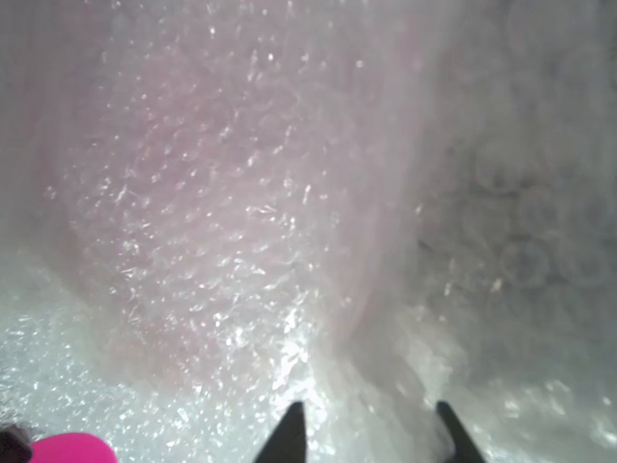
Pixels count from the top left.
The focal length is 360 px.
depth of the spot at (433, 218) Approximately 9.0 cm.
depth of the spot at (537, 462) Approximately 9.1 cm.
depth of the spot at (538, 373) Approximately 8.4 cm.
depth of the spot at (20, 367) Approximately 28.3 cm.
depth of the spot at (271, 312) Approximately 13.1 cm.
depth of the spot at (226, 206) Approximately 13.0 cm.
